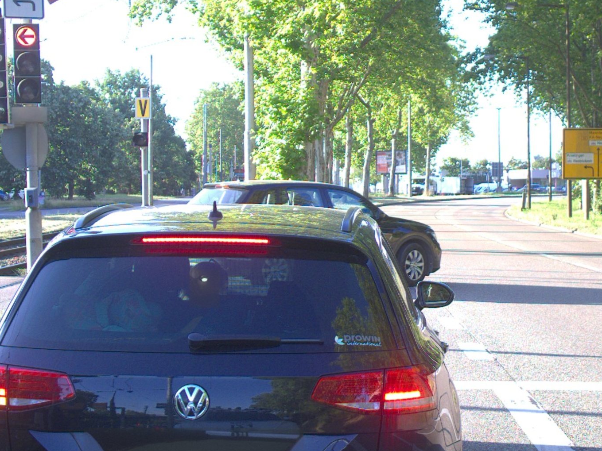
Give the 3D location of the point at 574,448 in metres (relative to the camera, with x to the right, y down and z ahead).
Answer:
(1.64, 1.33, 9.07)

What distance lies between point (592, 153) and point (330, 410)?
63672 mm

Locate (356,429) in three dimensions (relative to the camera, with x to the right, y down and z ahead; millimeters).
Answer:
(175, 634, 4755)

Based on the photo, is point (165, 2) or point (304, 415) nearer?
point (304, 415)

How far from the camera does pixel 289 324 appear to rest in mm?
4843

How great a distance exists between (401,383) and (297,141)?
1416 inches

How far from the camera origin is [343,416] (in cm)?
479

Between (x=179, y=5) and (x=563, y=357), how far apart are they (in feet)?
177

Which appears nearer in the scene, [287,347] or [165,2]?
[287,347]

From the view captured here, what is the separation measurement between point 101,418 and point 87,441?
0.10m

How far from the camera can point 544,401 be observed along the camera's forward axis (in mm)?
10946

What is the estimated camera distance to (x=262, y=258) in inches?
201

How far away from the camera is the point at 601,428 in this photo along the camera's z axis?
384 inches

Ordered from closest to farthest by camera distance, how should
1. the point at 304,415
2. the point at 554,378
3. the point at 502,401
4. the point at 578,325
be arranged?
the point at 304,415 → the point at 502,401 → the point at 554,378 → the point at 578,325

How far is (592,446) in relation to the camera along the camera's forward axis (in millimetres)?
9108

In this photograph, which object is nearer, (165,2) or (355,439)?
(355,439)

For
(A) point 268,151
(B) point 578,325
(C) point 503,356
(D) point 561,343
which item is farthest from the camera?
(A) point 268,151

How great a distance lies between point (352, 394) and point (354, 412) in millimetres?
134

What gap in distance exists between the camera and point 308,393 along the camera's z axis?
4.79 meters

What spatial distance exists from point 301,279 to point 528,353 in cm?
962

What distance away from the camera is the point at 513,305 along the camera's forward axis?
66.5ft

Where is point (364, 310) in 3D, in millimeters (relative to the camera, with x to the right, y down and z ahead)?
(210, 282, 5025)

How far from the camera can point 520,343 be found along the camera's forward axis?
15.1m
